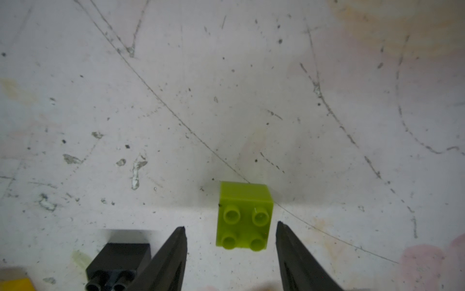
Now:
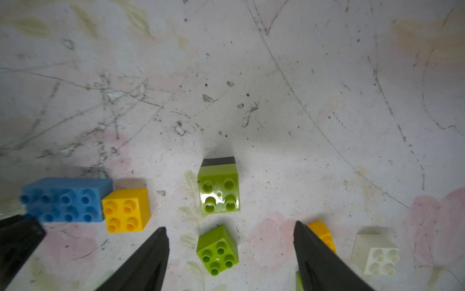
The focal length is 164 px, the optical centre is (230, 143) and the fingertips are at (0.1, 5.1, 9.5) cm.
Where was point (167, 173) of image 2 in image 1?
[49, 258]
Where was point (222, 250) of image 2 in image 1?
out of view
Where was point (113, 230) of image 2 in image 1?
out of view
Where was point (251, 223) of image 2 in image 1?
out of view
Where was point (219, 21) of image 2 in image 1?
[53, 48]
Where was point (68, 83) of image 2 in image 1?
out of view
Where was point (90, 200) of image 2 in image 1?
out of view
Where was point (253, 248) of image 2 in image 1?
out of view
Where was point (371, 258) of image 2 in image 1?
out of view
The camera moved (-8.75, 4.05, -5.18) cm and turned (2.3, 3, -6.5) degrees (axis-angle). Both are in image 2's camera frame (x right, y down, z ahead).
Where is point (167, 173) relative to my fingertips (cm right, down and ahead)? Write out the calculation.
Same point in image 1: (49, 258)
Lens distortion: small
Corrected for the turn = (49, 258) rotated by (-2.3, -3, 6.5) degrees = (9, 252)
Parallax in x = 9 - 167 = -158 px
Pixels from centre = 9 - 230 = -221 px
Depth = (focal length * move right - pixels from centre * move ahead) / parallax = (164 * (-8.75) - (-221) * (-5.18)) / (-158) = (-1435 - 1144.78) / (-158) = -2579.78 / (-158) = 16.3 cm
Right of the camera: about -6.3 cm
Down from the camera: about 2.8 cm
Offset = (right, down, depth) - fingertips = (-6.3, 2.8, 16.3) - (0.1, 5.1, 9.5) = (-6.4, -2.3, 6.8) cm
Between the fingers? no
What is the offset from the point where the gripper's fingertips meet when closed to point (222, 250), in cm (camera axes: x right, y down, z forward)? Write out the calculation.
Same point in image 1: out of view, so can't triangulate
Estimated depth: about 16.0 cm
Right of the camera: about -0.8 cm
Down from the camera: about 9.7 cm
Offset = (right, down, depth) - fingertips = (-0.8, 9.7, 16.0) - (0.1, 5.1, 9.5) = (-0.9, 4.6, 6.5) cm
Between the fingers? no
